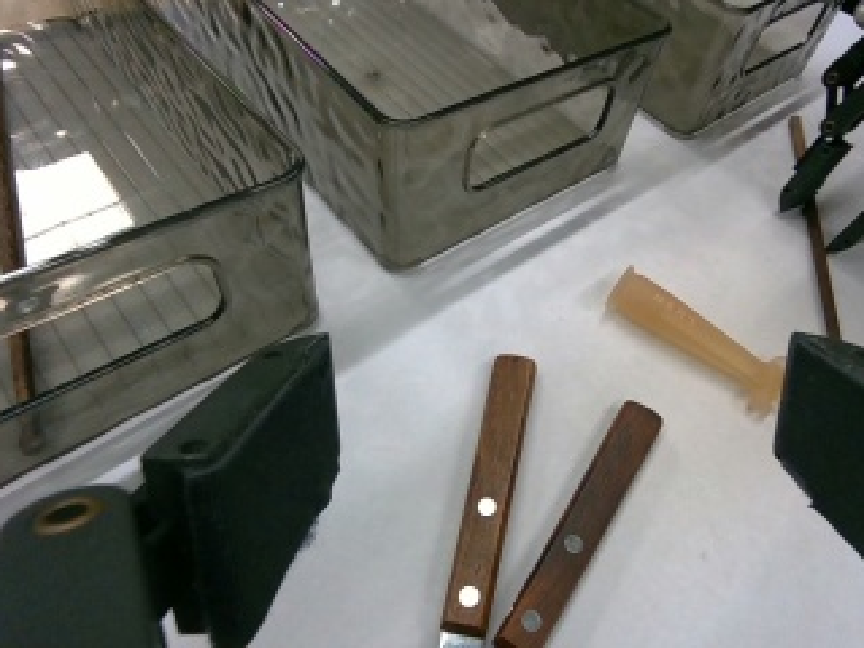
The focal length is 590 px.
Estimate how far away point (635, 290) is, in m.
0.247
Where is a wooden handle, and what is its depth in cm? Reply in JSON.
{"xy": [514, 371], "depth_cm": 22.0}
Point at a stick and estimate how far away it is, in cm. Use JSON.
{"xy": [792, 122], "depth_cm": 37.2}
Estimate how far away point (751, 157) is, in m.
0.343
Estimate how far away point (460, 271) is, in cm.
25.8
